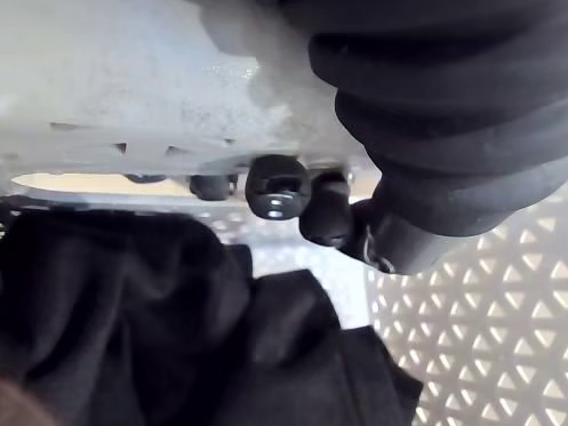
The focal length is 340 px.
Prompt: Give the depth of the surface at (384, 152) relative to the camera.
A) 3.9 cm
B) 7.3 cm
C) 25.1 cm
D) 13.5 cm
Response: B

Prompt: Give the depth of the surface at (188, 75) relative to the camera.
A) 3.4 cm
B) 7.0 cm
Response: B

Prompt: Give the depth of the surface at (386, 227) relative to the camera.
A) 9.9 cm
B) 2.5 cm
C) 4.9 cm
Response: A

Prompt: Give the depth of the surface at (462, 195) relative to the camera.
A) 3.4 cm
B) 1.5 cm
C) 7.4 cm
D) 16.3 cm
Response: C

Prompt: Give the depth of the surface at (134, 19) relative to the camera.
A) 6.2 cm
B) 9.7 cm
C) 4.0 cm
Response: A

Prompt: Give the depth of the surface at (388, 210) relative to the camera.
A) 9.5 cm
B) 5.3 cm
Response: A

